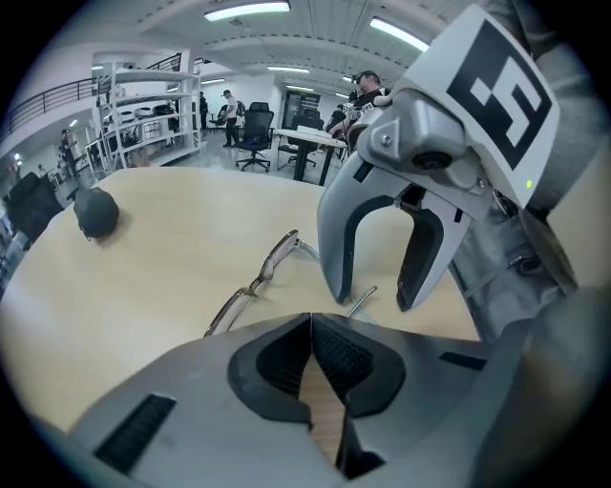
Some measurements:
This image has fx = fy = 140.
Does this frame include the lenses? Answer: yes
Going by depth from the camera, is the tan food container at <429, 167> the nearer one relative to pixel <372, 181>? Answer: I don't see the tan food container anywhere in the frame.
